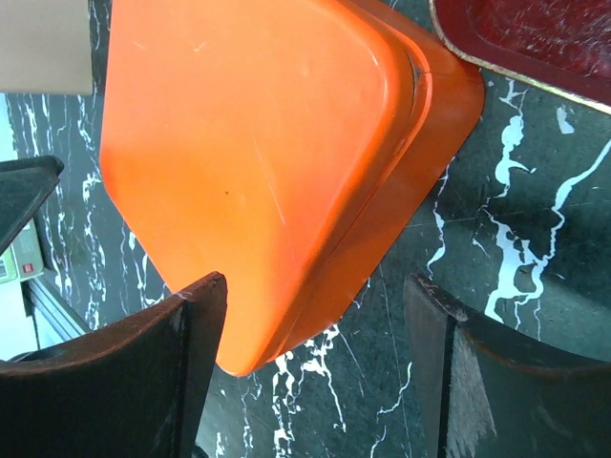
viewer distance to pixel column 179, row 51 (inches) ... 7.7
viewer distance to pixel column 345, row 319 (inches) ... 10.0
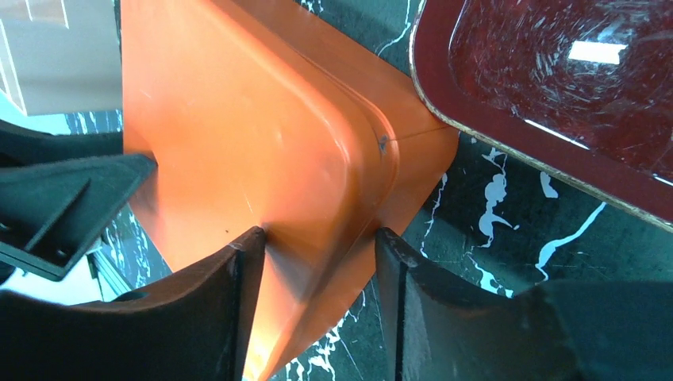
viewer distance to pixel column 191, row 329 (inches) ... 2.7
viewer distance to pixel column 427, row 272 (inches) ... 3.6
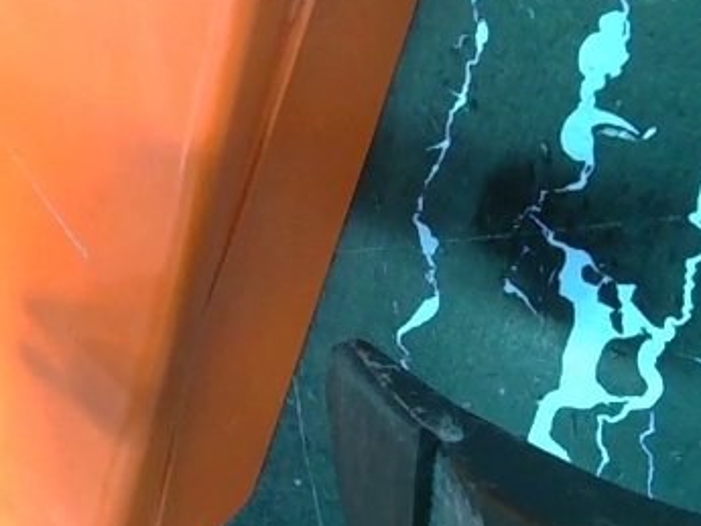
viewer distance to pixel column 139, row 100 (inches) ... 5.3
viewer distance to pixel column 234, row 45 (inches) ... 5.0
